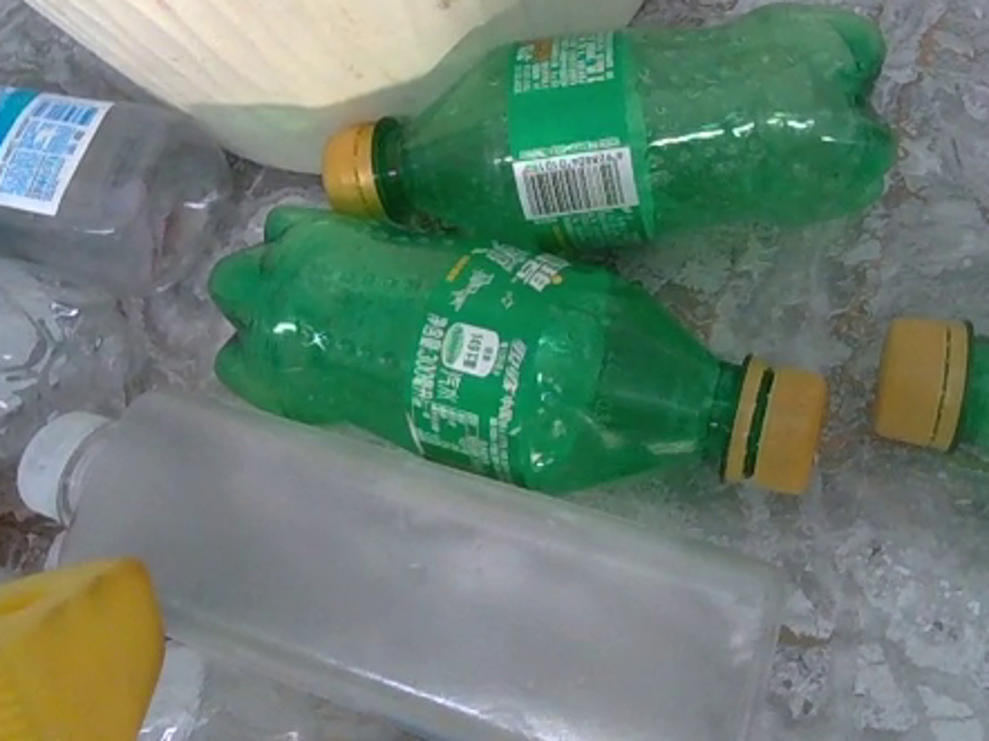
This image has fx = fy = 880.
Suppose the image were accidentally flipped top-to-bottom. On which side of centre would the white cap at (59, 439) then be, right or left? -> left
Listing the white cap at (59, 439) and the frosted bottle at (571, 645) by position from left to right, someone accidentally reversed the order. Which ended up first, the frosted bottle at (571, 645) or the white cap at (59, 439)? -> the frosted bottle
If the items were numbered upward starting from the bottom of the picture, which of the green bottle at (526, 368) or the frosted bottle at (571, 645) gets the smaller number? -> the frosted bottle
